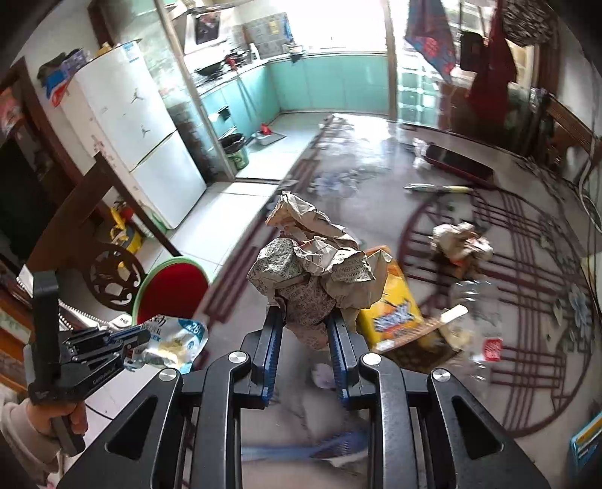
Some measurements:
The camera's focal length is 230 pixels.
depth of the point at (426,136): 45.6 cm
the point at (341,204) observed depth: 36.7 cm
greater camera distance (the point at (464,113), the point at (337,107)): the point at (337,107)
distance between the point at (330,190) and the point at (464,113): 89.5 cm
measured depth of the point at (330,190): 39.0 cm
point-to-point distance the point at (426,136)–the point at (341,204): 33.1 cm
